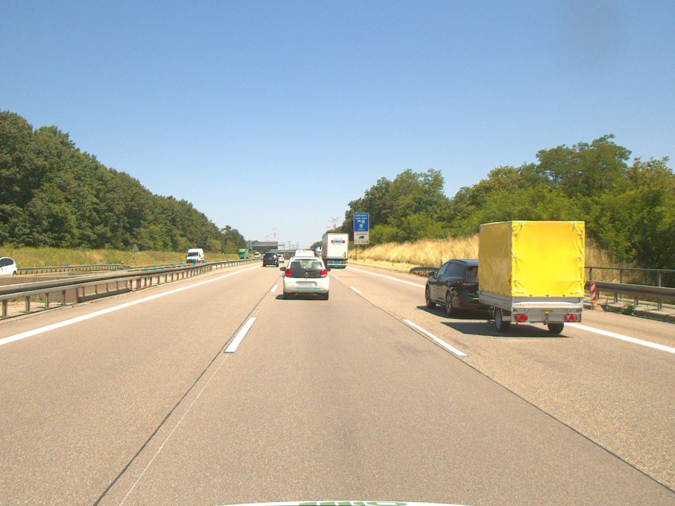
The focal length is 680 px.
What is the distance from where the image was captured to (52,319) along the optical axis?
51.0 feet

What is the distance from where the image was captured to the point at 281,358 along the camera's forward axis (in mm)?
10142

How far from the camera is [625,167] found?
62.2m

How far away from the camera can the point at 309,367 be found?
9489mm

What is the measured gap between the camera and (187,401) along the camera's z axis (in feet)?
23.2

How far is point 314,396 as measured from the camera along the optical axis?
24.6ft

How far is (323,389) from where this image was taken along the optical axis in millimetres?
7865

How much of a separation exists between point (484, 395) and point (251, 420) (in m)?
2.89

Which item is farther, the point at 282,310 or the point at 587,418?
the point at 282,310

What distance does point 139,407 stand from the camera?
22.3ft

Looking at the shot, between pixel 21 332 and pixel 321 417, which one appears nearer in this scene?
pixel 321 417

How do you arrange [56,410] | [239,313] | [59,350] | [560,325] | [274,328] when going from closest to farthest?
1. [56,410]
2. [59,350]
3. [560,325]
4. [274,328]
5. [239,313]

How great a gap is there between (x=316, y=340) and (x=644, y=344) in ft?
19.6

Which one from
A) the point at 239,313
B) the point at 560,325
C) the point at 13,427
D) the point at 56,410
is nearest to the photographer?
the point at 13,427

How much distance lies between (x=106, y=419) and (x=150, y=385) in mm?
1734

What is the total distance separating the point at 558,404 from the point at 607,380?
1834 millimetres

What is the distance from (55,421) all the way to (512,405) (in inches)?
179

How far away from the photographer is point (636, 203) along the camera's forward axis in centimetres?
3865

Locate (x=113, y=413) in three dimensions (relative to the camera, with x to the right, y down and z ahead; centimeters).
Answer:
(-213, 146, 643)

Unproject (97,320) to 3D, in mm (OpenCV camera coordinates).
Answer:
(-5473, 1472, 15362)

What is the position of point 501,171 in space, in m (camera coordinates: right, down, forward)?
(18.79, -8.85, 78.54)

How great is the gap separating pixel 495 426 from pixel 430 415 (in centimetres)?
65

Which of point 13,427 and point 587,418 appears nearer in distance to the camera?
point 13,427
